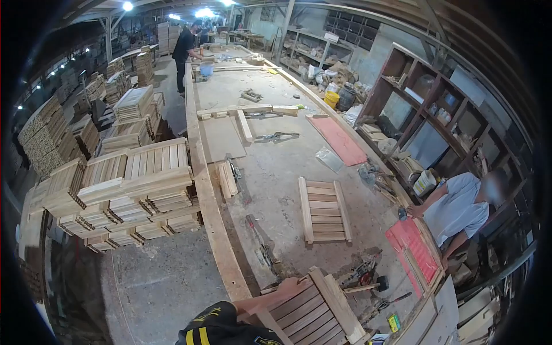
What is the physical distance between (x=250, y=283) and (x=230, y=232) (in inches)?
10.85

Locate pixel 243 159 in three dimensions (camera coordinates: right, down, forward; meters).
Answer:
(-0.210, -0.125, 1.136)

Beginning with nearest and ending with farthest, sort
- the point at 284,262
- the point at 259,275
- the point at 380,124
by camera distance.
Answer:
the point at 259,275, the point at 284,262, the point at 380,124

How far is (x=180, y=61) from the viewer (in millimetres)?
2228

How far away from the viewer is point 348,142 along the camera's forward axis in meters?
1.503

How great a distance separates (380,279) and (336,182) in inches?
28.35

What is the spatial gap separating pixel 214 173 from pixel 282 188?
0.421 m

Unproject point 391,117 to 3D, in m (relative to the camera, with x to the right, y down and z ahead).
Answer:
(2.633, -1.385, 3.187)

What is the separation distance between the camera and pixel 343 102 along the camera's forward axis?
124.53 inches

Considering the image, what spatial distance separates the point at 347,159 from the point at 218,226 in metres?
1.098

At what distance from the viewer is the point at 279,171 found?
1134 mm

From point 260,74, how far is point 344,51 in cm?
344.6

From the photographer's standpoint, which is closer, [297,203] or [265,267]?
[265,267]

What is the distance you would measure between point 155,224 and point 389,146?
3350mm

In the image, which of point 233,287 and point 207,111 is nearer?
point 233,287

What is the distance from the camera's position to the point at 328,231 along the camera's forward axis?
91.2 cm

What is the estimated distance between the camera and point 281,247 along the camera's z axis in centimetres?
83.6

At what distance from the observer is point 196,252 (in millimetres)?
1306

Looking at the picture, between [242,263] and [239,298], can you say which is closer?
[239,298]

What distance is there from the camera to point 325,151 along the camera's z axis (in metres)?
1.336

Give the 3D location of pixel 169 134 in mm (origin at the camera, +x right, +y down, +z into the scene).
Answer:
(-1408, -576, 1989)

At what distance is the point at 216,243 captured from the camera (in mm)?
725

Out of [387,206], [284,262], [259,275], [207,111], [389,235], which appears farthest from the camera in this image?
[207,111]
